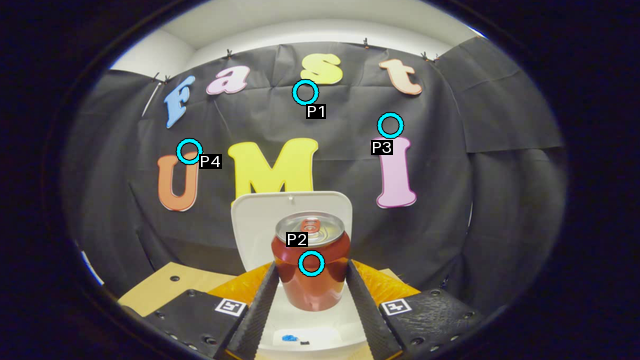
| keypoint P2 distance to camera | 10.0 cm |
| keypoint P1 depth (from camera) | 63.5 cm |
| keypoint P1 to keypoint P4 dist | 58.8 cm |
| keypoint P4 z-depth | 57.2 cm |
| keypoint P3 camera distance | 62.1 cm |
